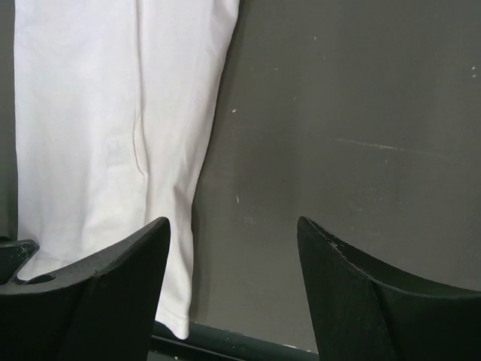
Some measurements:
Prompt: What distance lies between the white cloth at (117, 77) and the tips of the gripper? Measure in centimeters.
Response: 17.8 cm

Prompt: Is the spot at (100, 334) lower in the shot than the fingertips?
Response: yes

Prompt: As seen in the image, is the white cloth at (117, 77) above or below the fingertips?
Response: above

